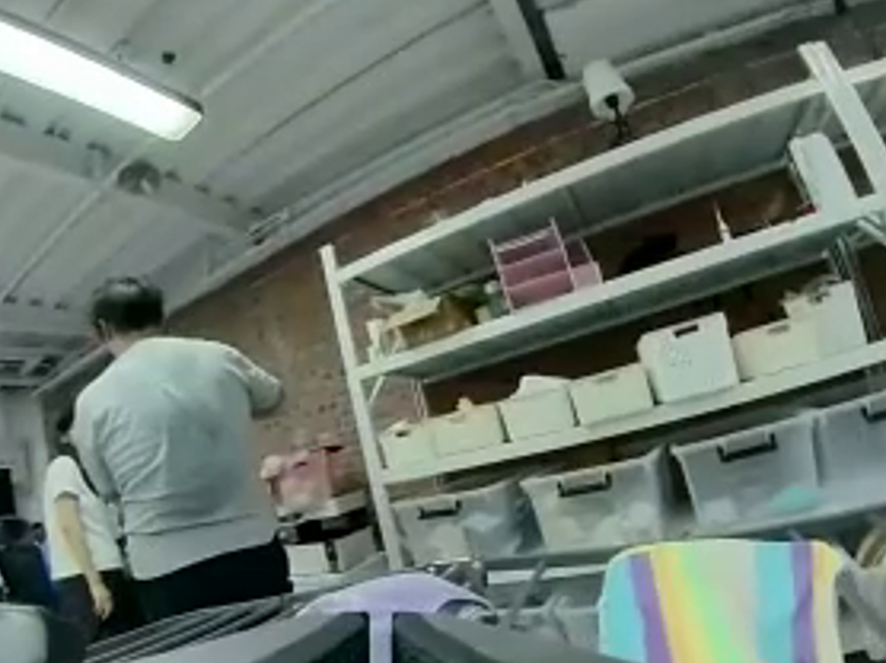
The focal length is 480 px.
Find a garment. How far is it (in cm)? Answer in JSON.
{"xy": [164, 428], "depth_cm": 118.4}
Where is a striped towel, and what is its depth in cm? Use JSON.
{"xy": [737, 616], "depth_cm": 34.0}
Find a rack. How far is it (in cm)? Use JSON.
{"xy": [610, 180], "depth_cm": 153.3}
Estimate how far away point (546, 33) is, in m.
1.817
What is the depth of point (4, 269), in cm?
289.2
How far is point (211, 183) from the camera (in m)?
2.724
